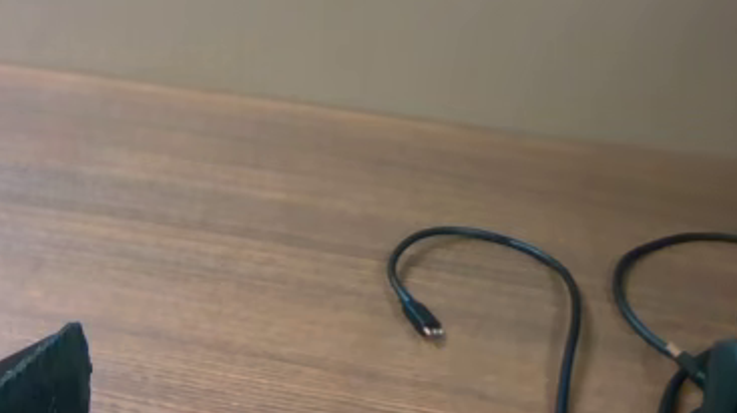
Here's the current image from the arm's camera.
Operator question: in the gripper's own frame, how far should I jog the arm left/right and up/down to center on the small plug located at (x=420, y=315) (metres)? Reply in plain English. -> To center the small plug located at (x=420, y=315) on the tool axis, the gripper moves 0.006 m to the right and 0.182 m down.
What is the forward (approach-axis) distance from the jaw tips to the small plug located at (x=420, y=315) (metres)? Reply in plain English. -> The approach-axis offset between the TCP and the small plug located at (x=420, y=315) is 0.227 m.
